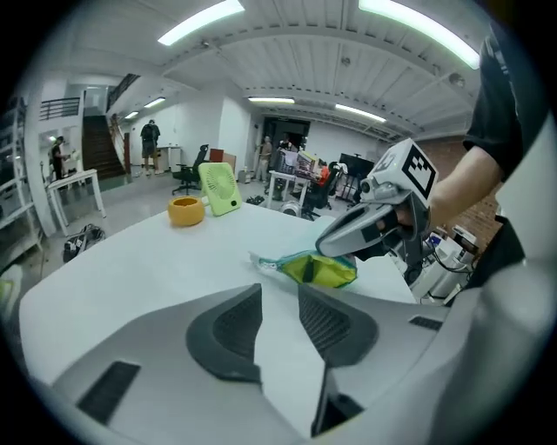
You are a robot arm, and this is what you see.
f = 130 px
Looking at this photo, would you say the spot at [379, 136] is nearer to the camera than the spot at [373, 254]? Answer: no
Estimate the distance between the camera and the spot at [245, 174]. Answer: roughly 403.6 cm
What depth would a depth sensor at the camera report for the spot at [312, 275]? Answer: roughly 18.7 cm
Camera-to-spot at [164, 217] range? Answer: roughly 30.0 cm
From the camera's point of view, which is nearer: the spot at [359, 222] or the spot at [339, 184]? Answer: the spot at [359, 222]
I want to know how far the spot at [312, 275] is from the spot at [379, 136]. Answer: roughly 542.9 cm
